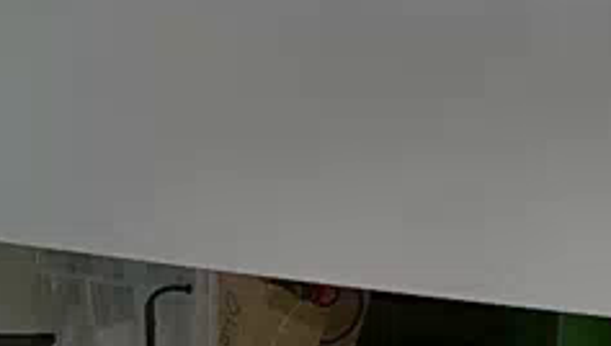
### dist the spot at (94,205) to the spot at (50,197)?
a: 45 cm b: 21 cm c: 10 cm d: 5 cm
d

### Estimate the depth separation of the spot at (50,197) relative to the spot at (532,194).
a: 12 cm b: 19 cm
a

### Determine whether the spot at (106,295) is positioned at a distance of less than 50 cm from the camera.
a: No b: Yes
a

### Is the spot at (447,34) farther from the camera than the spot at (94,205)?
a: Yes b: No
b

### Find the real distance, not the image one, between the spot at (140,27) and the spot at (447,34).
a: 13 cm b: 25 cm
b

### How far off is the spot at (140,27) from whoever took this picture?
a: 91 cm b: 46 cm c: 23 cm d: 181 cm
b

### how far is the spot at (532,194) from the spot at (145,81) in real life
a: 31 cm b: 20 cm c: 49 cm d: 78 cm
a

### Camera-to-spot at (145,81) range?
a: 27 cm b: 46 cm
b

